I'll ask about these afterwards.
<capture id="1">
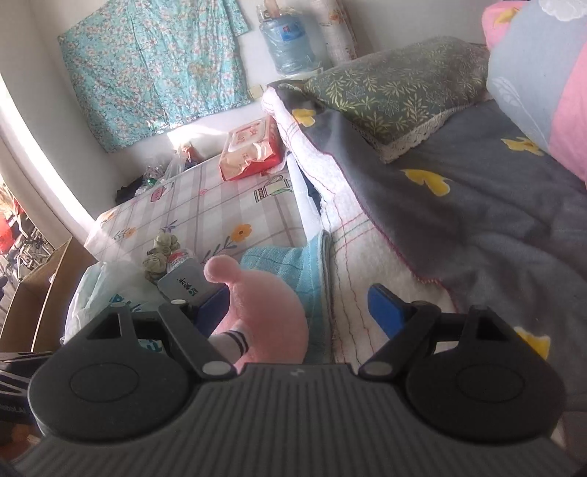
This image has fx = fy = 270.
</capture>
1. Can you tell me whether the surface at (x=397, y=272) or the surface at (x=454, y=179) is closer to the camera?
the surface at (x=397, y=272)
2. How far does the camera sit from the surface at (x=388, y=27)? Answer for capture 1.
59.7 inches
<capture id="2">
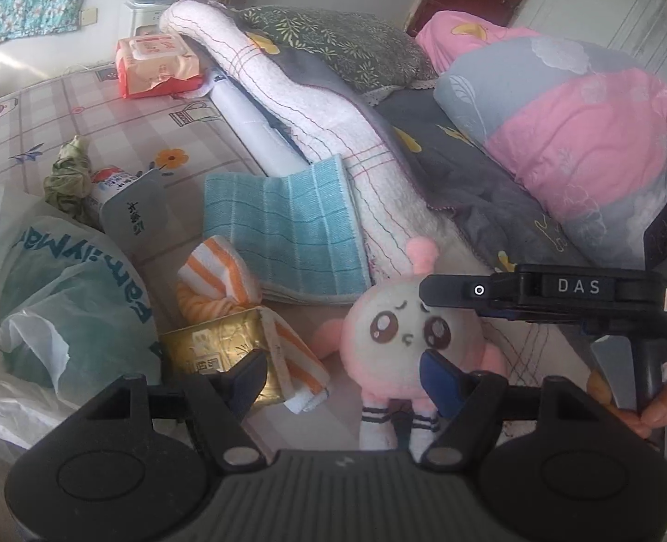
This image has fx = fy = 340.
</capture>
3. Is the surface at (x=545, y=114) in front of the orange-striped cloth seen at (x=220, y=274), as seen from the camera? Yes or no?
no
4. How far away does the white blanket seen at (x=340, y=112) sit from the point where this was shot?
13.5 inches
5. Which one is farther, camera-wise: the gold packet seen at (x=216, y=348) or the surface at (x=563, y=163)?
the surface at (x=563, y=163)
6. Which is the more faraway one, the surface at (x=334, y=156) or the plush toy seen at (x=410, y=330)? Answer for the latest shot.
the surface at (x=334, y=156)
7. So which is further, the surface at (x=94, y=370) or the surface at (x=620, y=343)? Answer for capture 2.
the surface at (x=620, y=343)
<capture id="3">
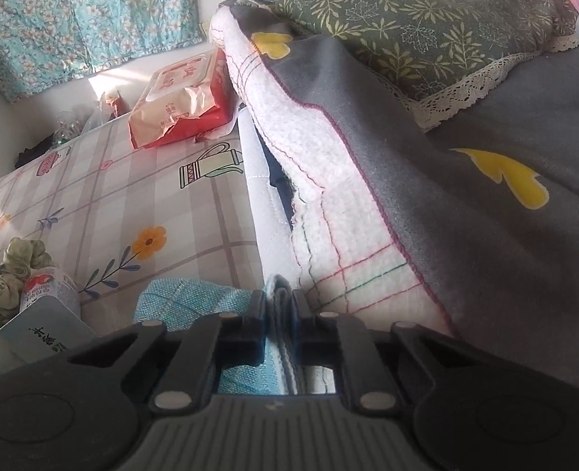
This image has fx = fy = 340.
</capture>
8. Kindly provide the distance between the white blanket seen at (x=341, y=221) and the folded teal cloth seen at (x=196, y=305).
4.1 inches
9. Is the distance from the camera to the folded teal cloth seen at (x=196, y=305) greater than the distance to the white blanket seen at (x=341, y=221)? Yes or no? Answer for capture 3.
yes
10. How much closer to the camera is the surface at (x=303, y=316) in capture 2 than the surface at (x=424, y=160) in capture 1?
2.3 inches
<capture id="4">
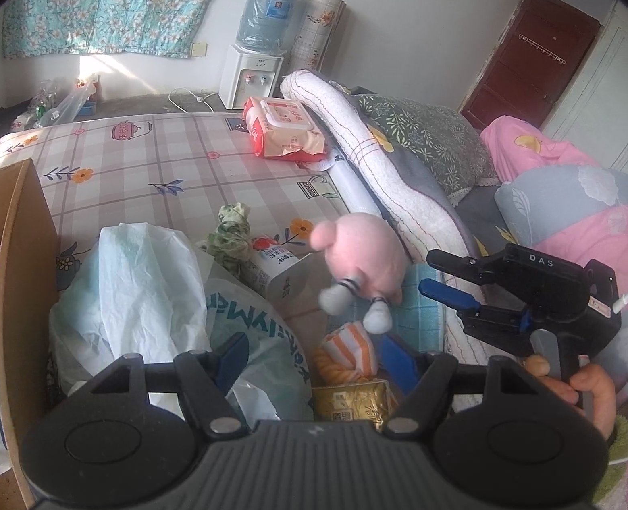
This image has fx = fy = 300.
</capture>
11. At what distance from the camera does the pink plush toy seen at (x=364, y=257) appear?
11.0 inches
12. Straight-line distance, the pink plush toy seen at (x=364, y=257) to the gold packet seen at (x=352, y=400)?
5.1 inches
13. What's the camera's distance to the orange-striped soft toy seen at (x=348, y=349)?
10.1 inches
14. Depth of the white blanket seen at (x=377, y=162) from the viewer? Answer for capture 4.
17.2 inches
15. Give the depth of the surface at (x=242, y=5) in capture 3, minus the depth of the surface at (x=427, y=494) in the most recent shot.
13.4 inches
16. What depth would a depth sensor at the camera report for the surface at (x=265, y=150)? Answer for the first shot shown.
19.1 inches
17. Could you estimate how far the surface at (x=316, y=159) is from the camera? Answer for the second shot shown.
13.2 inches
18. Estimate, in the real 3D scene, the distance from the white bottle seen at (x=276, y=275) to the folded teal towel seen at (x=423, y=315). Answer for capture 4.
7.3 inches
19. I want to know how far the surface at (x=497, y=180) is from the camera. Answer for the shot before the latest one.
6.3 inches
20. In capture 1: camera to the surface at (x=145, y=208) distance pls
24.3 inches
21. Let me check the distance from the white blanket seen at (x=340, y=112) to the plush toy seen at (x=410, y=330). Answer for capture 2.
10.0 inches
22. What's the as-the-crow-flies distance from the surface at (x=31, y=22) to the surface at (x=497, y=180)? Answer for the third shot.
79.8 inches
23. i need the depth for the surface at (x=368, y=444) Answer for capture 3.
1.8 inches
